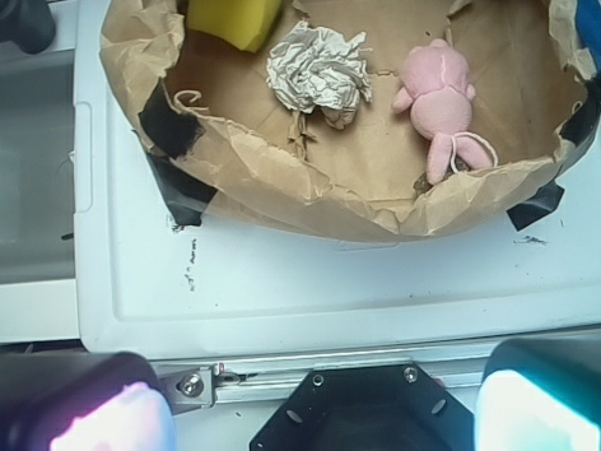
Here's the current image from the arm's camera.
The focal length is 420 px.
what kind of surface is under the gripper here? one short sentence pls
It's a smooth white surface with a few dark scuff marks.
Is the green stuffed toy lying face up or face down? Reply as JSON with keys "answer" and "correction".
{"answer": null, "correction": "The stuffed toy is pink, not green, and which way it faces isn't clear."}
Quick one: depth of the surface at (593, 69) in cm? Number only.
17.0
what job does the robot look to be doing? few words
Probably picking or placing items in a container
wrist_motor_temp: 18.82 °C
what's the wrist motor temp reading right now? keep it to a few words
18.82 °C
Which of the surface at (99, 212) and the pink bunny at pixel (441, 97) is at the greater distance from the camera?
surface at (99, 212)
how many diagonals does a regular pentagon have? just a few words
Five diagonals
